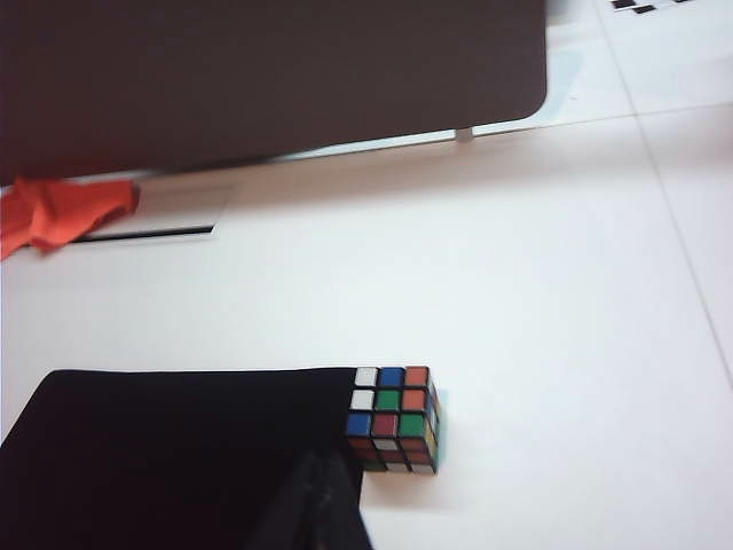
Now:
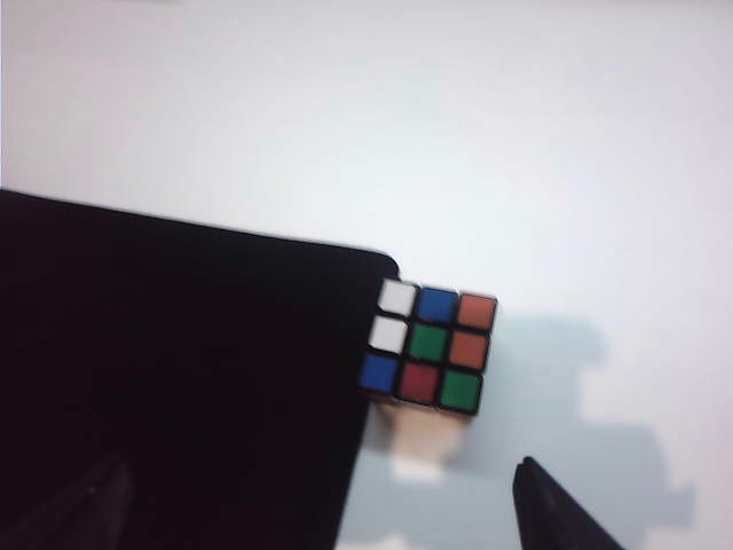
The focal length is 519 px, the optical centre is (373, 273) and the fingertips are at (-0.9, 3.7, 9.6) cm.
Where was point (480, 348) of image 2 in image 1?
[421, 398]
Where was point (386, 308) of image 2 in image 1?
[359, 384]
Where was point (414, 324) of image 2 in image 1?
[377, 391]
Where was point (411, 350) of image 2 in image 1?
[378, 405]
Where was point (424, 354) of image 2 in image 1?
[386, 407]
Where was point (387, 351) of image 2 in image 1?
[362, 409]
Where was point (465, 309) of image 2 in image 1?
[409, 376]
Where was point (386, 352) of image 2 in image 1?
[362, 410]
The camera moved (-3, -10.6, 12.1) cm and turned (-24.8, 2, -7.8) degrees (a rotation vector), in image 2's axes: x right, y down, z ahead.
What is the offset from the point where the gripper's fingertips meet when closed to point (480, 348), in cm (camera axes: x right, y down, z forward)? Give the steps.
Match in image 1: (421, 398)
Lens distortion: small
Without the rotation = (421, 398) rotated by (24.8, -2, 7.8) degrees = (400, 174)
Shift in y = 174 - 348 = -174 px
Pixels from centre = 174 - 273 = -99 px
Depth = (focal length * move down - pixels from centre * move ahead) / shift = (519 * (-10.6) - (-99) * 12.1) / (-174) = (-5501.4 - (-1197.9)) / (-174) = -4303.5 / (-174) = 24.7 cm
Right of the camera = (x - centre x) * depth / focal length = (480 - 373) * 24.7 / 519 = 5.1 cm
Down from the camera = (y - centre y) * depth / focal length = (348 - 273) * 24.7 / 519 = 3.6 cm
From the fingertips = (right, down, depth) - fingertips = (5.1, 3.6, 24.7) - (-0.9, 3.7, 9.6) = (6.0, -0.1, 15.1) cm
Is that point where the fingertips would close? no
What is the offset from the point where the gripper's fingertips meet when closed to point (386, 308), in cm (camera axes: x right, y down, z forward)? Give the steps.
Match in image 1: (359, 384)
Lens distortion: small
Without the rotation = (359, 384) rotated by (24.8, -2, 7.8) degrees = (341, 152)
Shift in y = 152 - 308 = -156 px
Pixels from centre = 152 - 273 = -121 px
Depth = (focal length * move down - pixels from centre * move ahead) / shift = (519 * (-10.6) - (-121) * 12.1) / (-156) = (-5501.4 - (-1464.1)) / (-156) = -4037.3 / (-156) = 25.9 cm
Right of the camera = (x - centre x) * depth / focal length = (386 - 373) * 25.9 / 519 = 0.6 cm
Down from the camera = (y - centre y) * depth / focal length = (308 - 273) * 25.9 / 519 = 1.7 cm
From the fingertips = (right, down, depth) - fingertips = (0.6, 1.7, 25.9) - (-0.9, 3.7, 9.6) = (1.5, -2.0, 16.3) cm
Is that point where the fingertips would close? no
